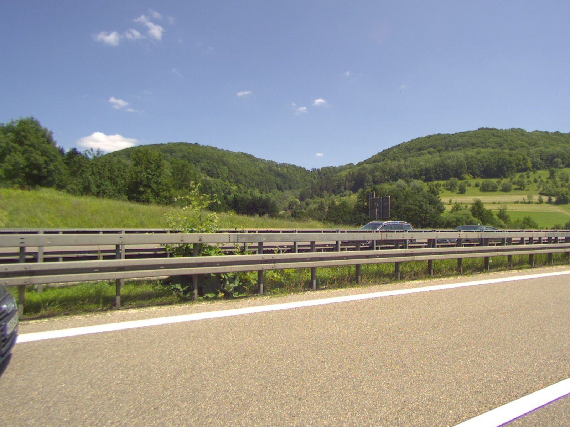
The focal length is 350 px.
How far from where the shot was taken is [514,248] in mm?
11279

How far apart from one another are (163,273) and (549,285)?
8.26 m

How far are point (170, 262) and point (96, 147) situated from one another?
188 ft

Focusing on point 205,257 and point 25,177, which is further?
point 25,177

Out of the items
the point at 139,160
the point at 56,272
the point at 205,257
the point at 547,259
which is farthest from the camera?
the point at 139,160

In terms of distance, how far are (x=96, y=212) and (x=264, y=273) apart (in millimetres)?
22883

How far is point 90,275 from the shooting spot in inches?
223

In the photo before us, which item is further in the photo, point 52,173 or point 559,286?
point 52,173

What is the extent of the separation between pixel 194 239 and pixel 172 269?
26.8 inches

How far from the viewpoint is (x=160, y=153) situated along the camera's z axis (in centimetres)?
5994

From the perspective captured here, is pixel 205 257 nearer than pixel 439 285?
Yes

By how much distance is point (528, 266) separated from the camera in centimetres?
1135

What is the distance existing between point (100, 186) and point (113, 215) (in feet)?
96.8

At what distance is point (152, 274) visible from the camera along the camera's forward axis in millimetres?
6064

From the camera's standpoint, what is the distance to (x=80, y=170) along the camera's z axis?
51.7 metres

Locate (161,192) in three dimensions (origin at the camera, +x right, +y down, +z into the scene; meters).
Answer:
(-20.25, -3.36, 58.86)

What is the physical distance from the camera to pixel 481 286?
24.8 feet

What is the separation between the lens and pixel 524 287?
24.6 feet

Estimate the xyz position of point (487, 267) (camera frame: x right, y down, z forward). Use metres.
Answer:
(6.64, 1.70, 11.18)

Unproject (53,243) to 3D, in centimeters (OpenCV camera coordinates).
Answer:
(-361, 45, 564)

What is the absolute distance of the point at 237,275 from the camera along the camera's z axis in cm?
783

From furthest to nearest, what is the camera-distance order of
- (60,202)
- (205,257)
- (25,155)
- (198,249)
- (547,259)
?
(25,155) > (60,202) > (547,259) > (198,249) > (205,257)

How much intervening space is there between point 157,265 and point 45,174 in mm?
51681
